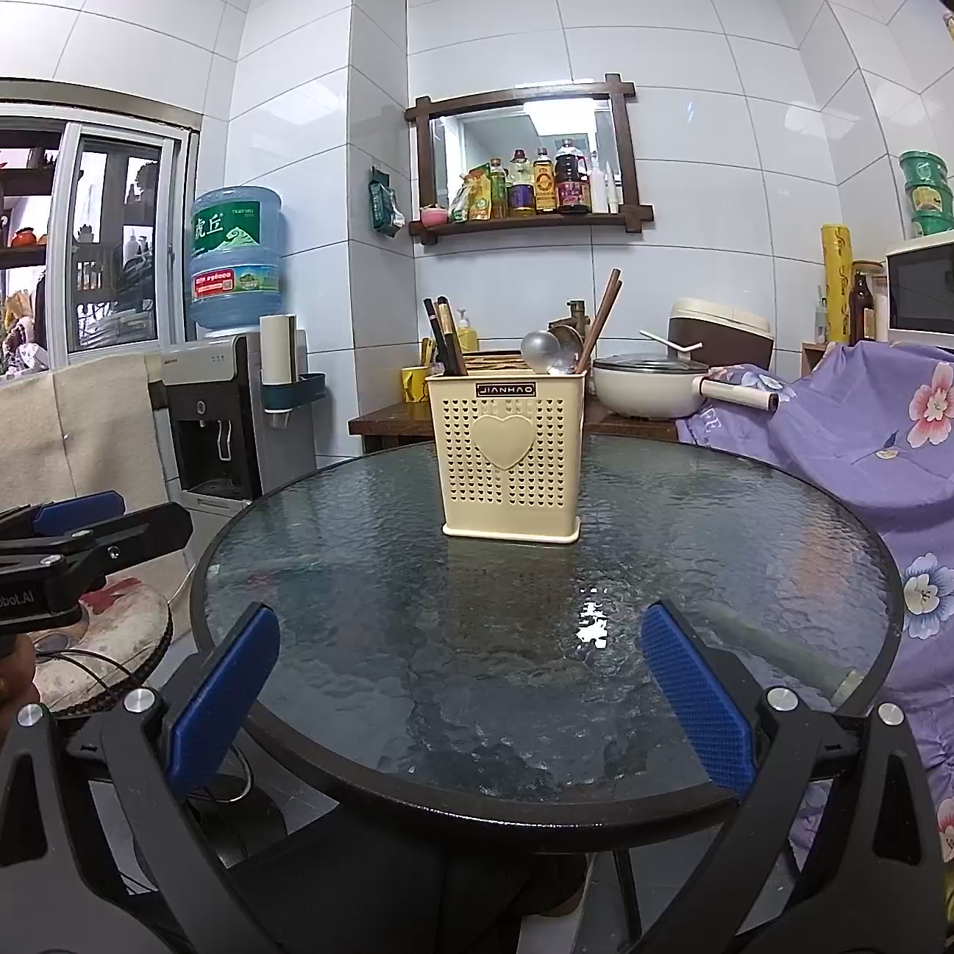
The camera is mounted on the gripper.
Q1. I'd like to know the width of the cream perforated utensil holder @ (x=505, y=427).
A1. 5.3 inches.

